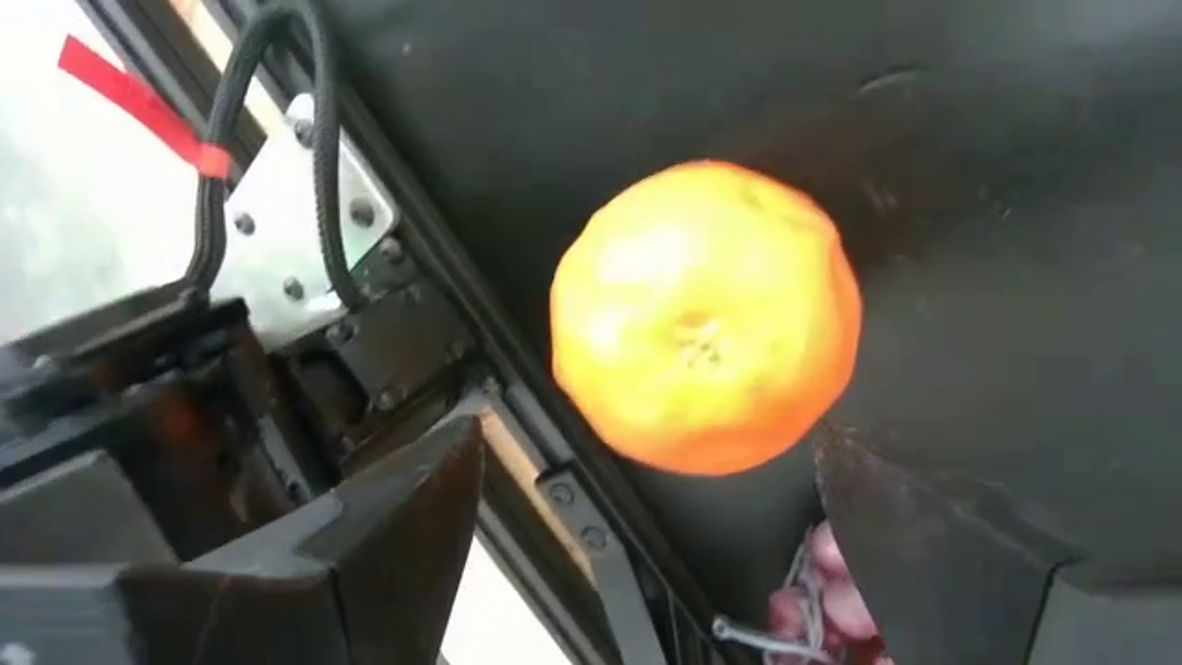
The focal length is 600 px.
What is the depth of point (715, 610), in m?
0.209
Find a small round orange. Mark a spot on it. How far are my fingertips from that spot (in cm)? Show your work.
Where the fingertips would meet: pixel (651, 442), depth ≈ 11.0 cm
Small round orange: pixel (708, 302), depth ≈ 10.8 cm
Ahead = object depth − fingertip depth = 10.8 − 11.0 = -0.2 cm
Right of the fingertips ≈ 1.0 cm
Down from the fingertips ≈ -2.6 cm
Distance = √(ahead² + right² + down²) = √((-0.2)² + 1.0² + (-2.6)²) = 2.8 cm
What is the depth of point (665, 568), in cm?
20.8
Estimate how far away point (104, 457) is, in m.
0.094
